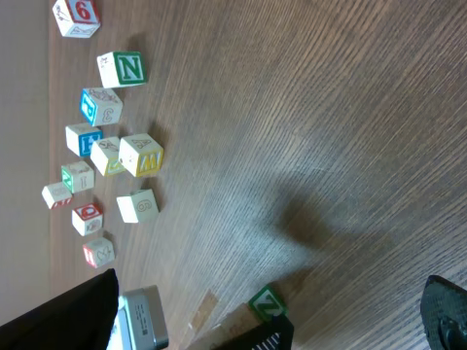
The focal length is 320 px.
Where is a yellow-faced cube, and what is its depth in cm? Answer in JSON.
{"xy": [140, 156], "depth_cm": 30.5}
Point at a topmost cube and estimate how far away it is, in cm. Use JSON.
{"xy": [73, 19], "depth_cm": 31.3}
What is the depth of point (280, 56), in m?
0.22
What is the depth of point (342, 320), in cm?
24.7
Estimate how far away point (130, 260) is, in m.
0.45
